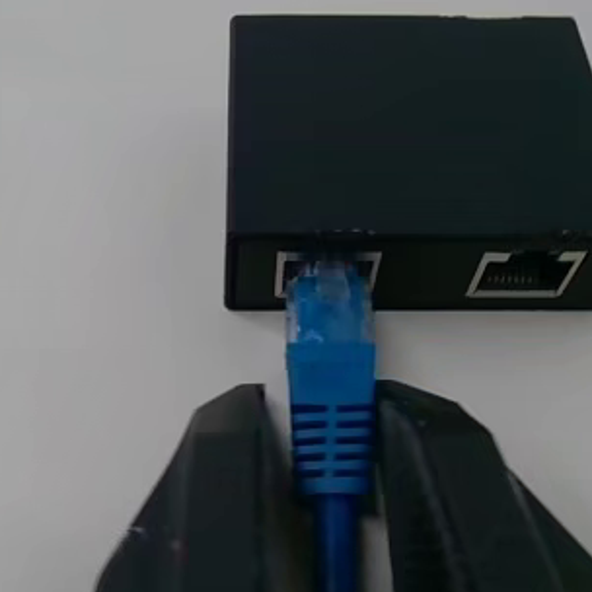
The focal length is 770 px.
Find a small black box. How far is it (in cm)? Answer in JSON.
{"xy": [439, 152], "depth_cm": 10.9}
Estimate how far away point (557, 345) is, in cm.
11.7
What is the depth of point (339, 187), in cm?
10.6
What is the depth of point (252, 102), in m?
0.114
